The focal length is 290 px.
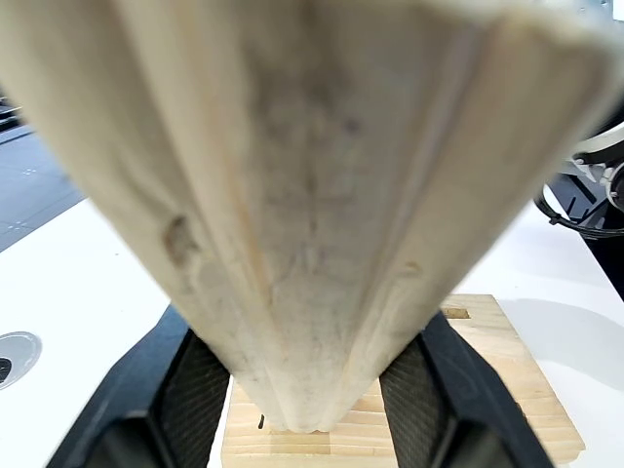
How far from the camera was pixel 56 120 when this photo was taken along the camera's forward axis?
3.8 centimetres

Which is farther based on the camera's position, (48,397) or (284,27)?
(48,397)

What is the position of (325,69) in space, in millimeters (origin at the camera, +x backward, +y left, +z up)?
(-31, -1, 19)

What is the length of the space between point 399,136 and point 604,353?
14.96 inches

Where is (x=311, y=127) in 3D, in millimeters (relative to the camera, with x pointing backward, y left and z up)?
(-34, 0, 15)

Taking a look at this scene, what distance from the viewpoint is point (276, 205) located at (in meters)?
0.039

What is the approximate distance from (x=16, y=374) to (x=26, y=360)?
0.044 ft

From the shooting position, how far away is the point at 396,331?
5.7 centimetres

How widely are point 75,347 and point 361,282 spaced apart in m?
0.314

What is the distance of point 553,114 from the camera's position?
0.125 ft

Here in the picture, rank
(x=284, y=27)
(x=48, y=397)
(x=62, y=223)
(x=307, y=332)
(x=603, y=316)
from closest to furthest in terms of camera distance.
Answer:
(x=284, y=27)
(x=307, y=332)
(x=48, y=397)
(x=603, y=316)
(x=62, y=223)

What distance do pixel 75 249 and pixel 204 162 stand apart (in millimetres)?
417

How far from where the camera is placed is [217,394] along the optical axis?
0.068m

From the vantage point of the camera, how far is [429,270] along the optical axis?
46 mm

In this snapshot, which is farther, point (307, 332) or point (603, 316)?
point (603, 316)

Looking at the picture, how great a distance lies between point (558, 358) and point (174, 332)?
344 millimetres

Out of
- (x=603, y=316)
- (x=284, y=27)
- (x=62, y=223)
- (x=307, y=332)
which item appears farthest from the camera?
(x=62, y=223)

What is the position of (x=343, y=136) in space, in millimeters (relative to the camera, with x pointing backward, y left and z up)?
(-34, -4, 14)

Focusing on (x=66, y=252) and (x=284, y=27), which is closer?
(x=284, y=27)

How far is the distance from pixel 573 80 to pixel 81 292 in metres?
0.389

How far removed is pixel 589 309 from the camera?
320mm

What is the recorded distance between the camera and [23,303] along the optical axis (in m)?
0.293

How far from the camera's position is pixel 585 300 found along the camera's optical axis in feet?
1.083
